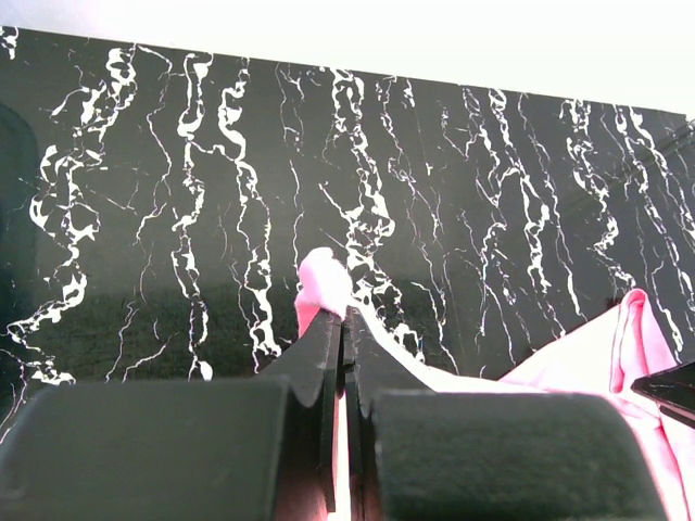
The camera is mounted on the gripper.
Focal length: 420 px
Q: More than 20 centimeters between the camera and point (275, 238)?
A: yes
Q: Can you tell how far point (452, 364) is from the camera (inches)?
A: 16.3 inches
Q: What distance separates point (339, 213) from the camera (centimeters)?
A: 43.3 centimeters
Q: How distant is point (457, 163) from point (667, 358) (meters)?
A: 0.341 meters
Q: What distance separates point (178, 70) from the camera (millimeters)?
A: 434 millimeters
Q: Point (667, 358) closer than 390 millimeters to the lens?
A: no
